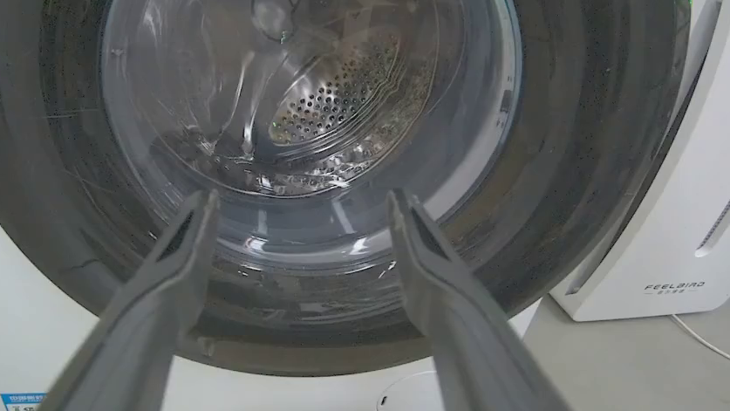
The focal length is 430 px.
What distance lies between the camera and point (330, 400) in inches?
21.36

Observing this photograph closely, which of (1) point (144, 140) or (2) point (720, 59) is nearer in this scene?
(1) point (144, 140)

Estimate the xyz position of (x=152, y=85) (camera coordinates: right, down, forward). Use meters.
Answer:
(-0.169, -0.094, 0.315)

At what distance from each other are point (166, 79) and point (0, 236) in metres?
0.194

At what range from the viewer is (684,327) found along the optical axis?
37.44 inches

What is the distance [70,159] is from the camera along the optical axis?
0.286m

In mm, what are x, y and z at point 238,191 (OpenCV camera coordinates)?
(-119, -13, 391)

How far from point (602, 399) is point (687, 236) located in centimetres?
31.8

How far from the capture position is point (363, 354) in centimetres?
42.0

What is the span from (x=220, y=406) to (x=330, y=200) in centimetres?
29.0

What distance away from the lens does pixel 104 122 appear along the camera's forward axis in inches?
11.77

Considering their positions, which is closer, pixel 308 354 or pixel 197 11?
pixel 197 11

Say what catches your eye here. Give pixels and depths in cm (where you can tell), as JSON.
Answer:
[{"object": "white FEELBIRD appliance", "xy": [715, 206], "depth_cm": 77.3}, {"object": "steel drum", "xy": [332, 102]}, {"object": "door", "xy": [594, 92], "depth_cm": 33.3}]

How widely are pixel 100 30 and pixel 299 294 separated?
269 mm

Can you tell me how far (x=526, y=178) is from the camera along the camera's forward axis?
0.380m

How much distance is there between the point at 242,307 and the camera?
0.381m

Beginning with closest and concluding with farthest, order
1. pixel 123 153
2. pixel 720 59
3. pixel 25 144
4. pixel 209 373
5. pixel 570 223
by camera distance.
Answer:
pixel 25 144, pixel 123 153, pixel 570 223, pixel 209 373, pixel 720 59

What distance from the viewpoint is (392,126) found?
403 mm
